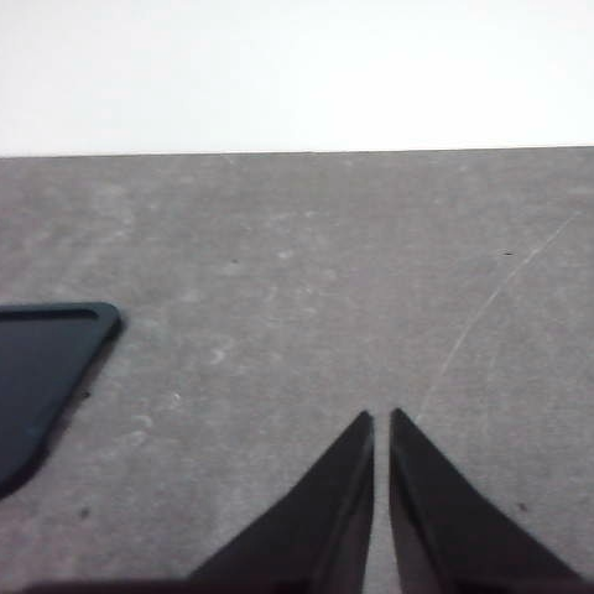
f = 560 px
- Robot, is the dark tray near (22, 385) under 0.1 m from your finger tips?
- no
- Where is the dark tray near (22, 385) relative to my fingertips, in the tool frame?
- left by 0.202 m, down by 0.090 m, forward by 0.174 m
